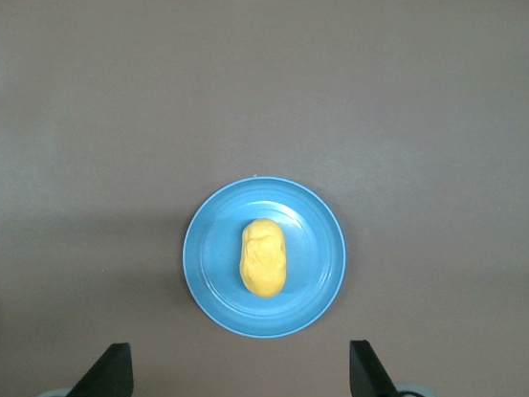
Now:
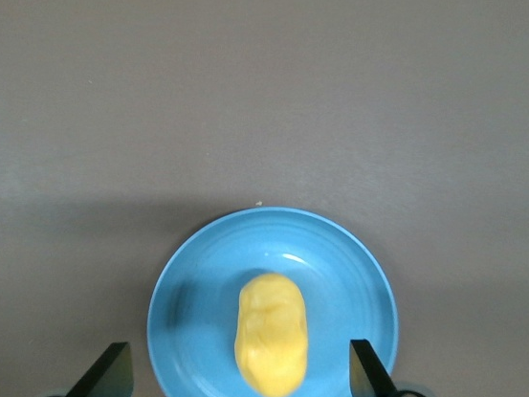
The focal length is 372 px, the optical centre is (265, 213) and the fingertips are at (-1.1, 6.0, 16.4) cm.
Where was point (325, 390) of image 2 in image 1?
[300, 300]
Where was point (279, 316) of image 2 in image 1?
[267, 242]
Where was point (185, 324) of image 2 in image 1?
[206, 258]
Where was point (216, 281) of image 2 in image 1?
[227, 227]
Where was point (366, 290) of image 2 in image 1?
[326, 232]
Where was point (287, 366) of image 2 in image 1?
[273, 274]
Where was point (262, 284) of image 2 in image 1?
[257, 224]
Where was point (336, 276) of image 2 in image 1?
[306, 224]
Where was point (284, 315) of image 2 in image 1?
[270, 241]
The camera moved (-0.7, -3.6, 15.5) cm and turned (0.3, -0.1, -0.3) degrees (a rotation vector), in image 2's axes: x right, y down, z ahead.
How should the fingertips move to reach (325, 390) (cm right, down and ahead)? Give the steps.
In image 1: (300, 300)
Lens distortion: small
Corrected for the turn = (300, 300) rotated by (-0.3, 0.1, 0.3) degrees = (300, 302)
Disparity in y = 302 - 390 = -88 px
Pixels from centre = 302 - 213 = 89 px
Depth = (focal length × move down - pixels from centre × move ahead) / disparity = (372 × (-3.6) - 89 × 15.5) / (-88) = (-1339.2 - 1379.5) / (-88) = -2718.7 / (-88) = 30.9 cm
Right of the camera ≈ 5.1 cm
Down from the camera ≈ 14.8 cm
Offset = (right, down, depth) - fingertips = (5.1, 14.8, 30.9) - (-1.1, 6.0, 16.4) = (6.2, 8.8, 14.5) cm
Would closing now pinch that exact spot? no
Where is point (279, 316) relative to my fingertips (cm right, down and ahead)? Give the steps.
In image 1: (267, 242)
Lens distortion: small
Corrected for the turn = (267, 242) rotated by (-0.3, 0.1, 0.3) degrees = (267, 244)
Disparity in y = 244 - 316 = -72 px
Pixels from centre = 244 - 213 = 31 px
Depth = (focal length × move down - pixels from centre × move ahead) / disparity = (372 × (-3.6) - 31 × 15.5) / (-72) = (-1339.2 - 480.5) / (-72) = -1819.7 / (-72) = 25.3 cm
Right of the camera = (x - centre x) × depth / focal length = (279 - 265) × 25.3 / 372 = 1.0 cm
Down from the camera = (y - centre y) × depth / focal length = (316 - 213) × 25.3 / 372 = 7.0 cm
Offset = (right, down, depth) - fingertips = (1.0, 7.0, 25.3) - (-1.1, 6.0, 16.4) = (2.1, 1.0, 8.9) cm
Would closing now pinch that exact spot? no
